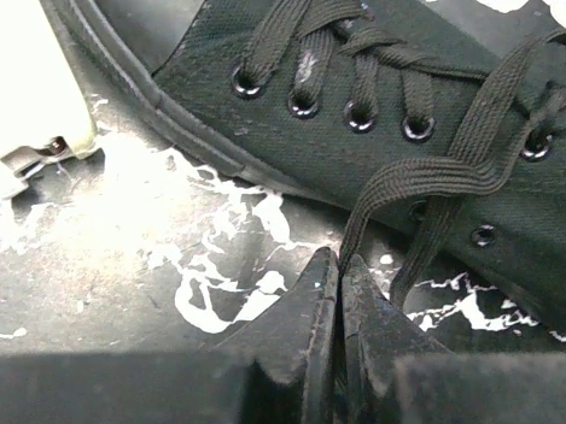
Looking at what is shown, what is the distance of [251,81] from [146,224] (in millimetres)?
63

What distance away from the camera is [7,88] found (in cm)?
14.9

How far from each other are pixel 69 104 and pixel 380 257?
112 mm

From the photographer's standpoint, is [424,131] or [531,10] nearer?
[424,131]

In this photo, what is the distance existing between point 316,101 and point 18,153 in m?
0.085

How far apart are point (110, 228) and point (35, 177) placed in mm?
27

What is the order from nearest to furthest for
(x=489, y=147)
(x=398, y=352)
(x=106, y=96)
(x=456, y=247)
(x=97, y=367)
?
1. (x=97, y=367)
2. (x=398, y=352)
3. (x=489, y=147)
4. (x=456, y=247)
5. (x=106, y=96)

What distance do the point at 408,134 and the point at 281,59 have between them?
41mm

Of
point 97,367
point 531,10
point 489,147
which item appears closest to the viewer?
point 97,367

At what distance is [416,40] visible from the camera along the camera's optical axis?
16.1 centimetres

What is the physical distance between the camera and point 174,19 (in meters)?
0.141

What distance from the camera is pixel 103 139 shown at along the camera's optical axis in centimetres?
17.8

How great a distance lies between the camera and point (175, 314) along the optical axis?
0.175 meters

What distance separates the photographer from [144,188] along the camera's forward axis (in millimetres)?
178

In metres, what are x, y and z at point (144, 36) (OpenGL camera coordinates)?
(-0.036, 0.047, -0.143)

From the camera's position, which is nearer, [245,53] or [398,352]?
[398,352]

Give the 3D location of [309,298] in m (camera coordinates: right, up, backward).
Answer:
(0.006, -0.018, -0.108)

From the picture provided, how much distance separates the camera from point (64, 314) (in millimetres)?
170

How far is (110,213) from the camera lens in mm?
175

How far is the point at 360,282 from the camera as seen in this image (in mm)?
117

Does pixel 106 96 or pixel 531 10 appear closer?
pixel 106 96

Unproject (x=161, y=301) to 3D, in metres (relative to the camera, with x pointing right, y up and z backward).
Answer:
(-0.038, -0.029, -0.175)

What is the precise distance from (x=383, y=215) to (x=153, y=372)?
0.425 ft
